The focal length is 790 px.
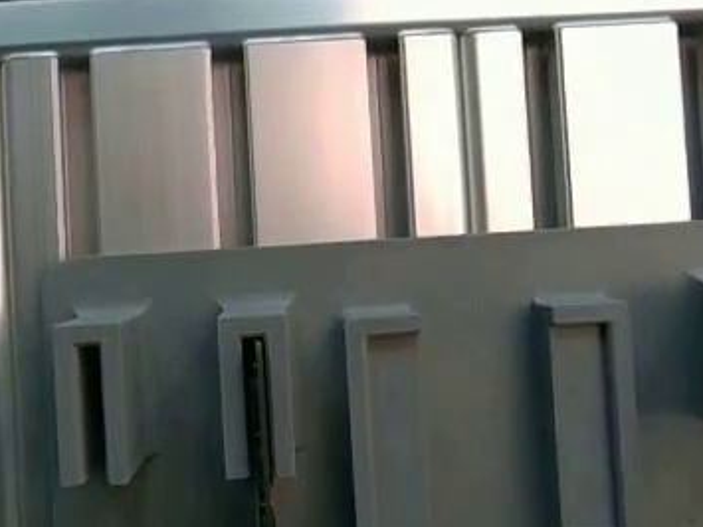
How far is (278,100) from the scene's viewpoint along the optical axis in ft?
0.650

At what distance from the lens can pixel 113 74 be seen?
0.193 meters

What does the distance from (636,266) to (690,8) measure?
2.68 inches

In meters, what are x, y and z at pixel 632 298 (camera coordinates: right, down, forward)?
(0.068, 0.008, 0.204)

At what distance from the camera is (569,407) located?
7.60 inches

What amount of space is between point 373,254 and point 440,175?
0.028 metres

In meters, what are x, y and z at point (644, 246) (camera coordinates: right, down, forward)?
(0.071, -0.004, 0.205)

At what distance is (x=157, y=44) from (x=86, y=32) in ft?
0.061

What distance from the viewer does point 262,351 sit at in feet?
0.561

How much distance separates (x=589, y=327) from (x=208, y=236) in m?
0.094

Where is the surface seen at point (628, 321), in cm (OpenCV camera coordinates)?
(6.3, 1.3, 19.2)

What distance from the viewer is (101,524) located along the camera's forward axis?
0.625 feet

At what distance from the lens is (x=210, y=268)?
191mm

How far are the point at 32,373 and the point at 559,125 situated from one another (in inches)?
5.86

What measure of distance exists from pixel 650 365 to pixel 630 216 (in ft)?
0.122

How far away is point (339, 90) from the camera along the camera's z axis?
0.200 metres

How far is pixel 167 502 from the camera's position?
192 millimetres

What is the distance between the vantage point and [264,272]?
193mm
